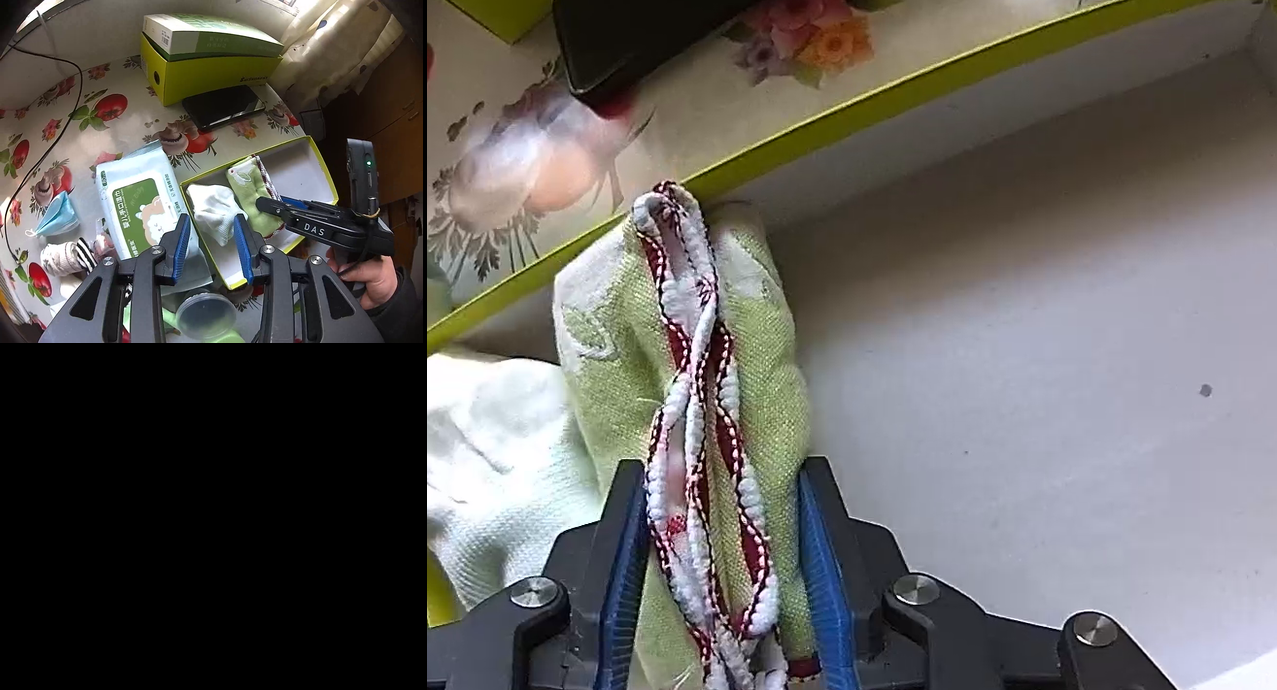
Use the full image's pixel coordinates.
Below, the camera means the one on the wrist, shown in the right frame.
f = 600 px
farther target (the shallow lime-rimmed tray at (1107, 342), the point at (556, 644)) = shallow lime-rimmed tray at (1107, 342)
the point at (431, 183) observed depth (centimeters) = 21
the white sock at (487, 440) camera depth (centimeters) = 13
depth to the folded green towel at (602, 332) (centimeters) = 12
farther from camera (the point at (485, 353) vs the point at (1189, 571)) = point at (485, 353)
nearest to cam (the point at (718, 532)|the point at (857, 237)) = point at (718, 532)
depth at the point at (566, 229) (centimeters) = 18
